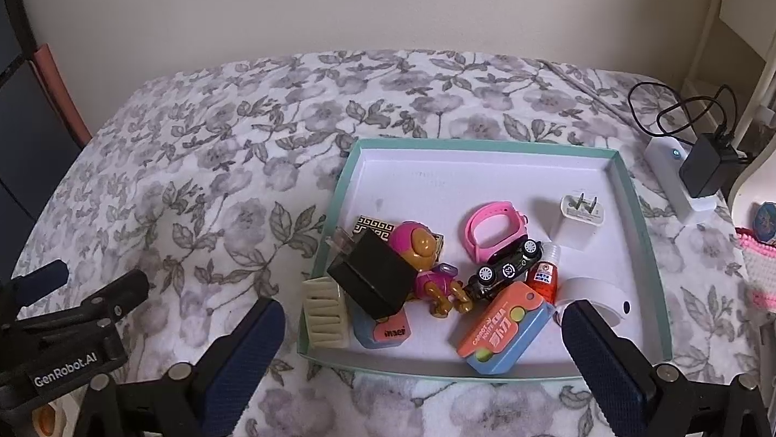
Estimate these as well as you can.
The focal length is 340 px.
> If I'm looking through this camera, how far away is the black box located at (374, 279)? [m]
0.210m.
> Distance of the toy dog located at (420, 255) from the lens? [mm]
241mm.
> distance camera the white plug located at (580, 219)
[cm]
25.3cm.
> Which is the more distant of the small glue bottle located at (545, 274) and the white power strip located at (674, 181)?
The white power strip.
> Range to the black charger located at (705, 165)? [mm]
246mm.
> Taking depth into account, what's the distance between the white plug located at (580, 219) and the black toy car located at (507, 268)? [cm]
7.6cm.
